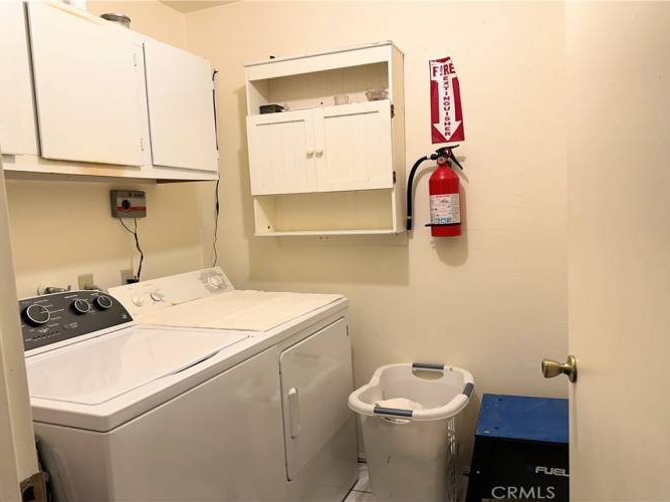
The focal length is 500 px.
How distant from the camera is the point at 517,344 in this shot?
234 cm

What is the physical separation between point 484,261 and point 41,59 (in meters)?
1.92

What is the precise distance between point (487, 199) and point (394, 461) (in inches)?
47.9

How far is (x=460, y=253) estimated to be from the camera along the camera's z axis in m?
2.39

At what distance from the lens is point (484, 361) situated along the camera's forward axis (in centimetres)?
240

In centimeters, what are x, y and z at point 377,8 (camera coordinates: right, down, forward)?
(20, -117, 242)

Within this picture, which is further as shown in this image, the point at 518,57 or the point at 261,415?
the point at 518,57

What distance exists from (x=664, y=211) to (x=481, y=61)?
1.88m

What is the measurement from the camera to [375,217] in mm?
2522

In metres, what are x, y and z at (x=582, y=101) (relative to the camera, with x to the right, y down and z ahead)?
(0.47, -0.28, 0.98)

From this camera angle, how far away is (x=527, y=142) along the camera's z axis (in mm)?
2244

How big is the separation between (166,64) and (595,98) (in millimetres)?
1727

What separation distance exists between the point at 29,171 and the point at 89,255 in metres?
0.68

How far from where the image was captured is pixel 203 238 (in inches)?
114

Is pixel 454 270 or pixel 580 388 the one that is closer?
pixel 580 388

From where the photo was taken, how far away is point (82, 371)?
1.36 meters

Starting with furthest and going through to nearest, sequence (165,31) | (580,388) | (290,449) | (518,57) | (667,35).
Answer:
1. (165,31)
2. (518,57)
3. (290,449)
4. (580,388)
5. (667,35)

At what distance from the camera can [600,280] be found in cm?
87

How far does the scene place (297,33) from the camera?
2.57 meters

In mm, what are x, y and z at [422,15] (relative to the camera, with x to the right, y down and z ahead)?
(403, -1092, 2343)

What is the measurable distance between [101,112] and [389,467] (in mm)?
1776

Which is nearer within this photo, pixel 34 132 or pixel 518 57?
pixel 34 132

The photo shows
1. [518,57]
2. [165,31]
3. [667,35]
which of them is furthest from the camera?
[165,31]
